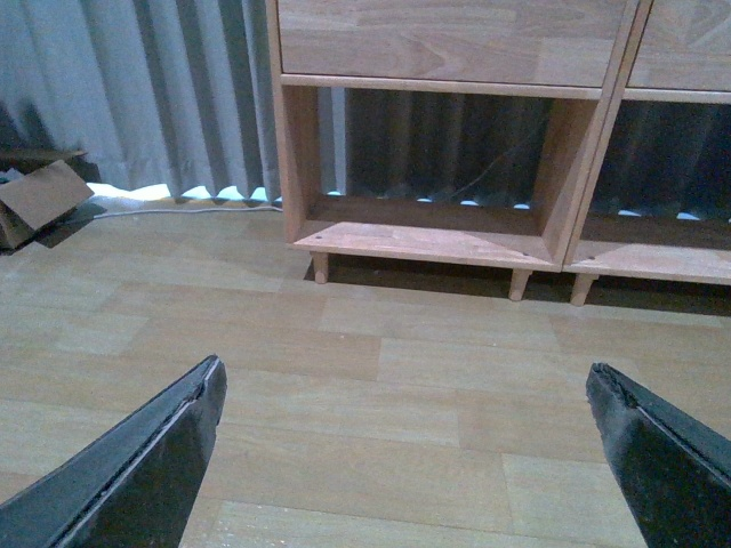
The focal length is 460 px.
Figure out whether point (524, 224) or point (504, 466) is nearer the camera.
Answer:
Point (504, 466)
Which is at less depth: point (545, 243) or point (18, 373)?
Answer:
Point (18, 373)
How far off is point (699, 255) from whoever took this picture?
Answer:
Approximately 97.5 cm
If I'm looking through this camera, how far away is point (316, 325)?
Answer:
Approximately 95.0 cm
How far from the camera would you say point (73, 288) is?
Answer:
Approximately 104.1 cm
